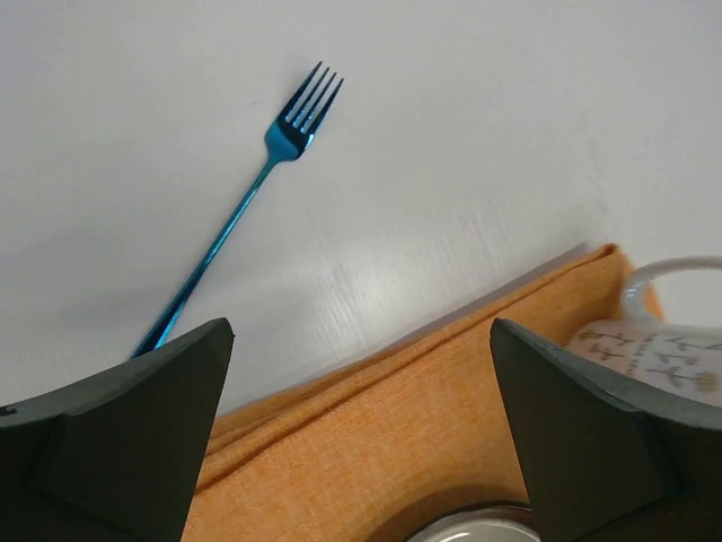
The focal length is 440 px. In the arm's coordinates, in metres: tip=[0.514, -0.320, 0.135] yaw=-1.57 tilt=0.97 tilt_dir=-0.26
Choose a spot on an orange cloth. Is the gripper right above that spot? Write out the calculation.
Orange cloth: pixel (369, 451)
Going straight down, the gripper lands at: (291, 315)
Error right in the picture ≈ 0.044 m
Error up in the picture ≈ -0.081 m
Picture right, in the arm's axes = (cos(yaw), sin(yaw)) = (cos(-1.57), sin(-1.57)) = (0.001, -1.000)
Picture up, in the arm's axes = (-sin(yaw), cos(yaw)) = (1.000, 0.001)
Move = error right × picture right + error up × picture up = 0.044 × (0.001, -1.000) + (-0.081) × (1.000, 0.001) = (-0.081, -0.044) m
Goal = tip + move = (0.514, -0.320) + (-0.081, -0.044) = (0.433, -0.364) m
Length of the move = √((-0.081)² + (-0.044)²) = 0.092 m
Lined up (within 0.02 m)? 0.092 ≥ 0.02, so no
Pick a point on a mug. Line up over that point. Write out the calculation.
Mug: pixel (675, 358)
Going straight down, the gripper lands at: (291, 315)
Error right in the picture ≈ 0.193 m
Error up in the picture ≈ -0.024 m
Picture right, in the arm's axes = (cos(yaw), sin(yaw)) = (cos(-1.57), sin(-1.57)) = (0.001, -1.000)
Picture up, in the arm's axes = (-sin(yaw), cos(yaw)) = (1.000, 0.001)
Move = error right × picture right + error up × picture up = 0.193 × (0.001, -1.000) + (-0.024) × (1.000, 0.001) = (-0.024, -0.193) m
Goal = tip + move = (0.514, -0.320) + (-0.024, -0.193) = (0.490, -0.513) m
Length of the move = √((-0.024)² + (-0.193)²) = 0.194 m
Lined up to begin with (within 0.02 m)? 0.194 ≥ 0.02, so no
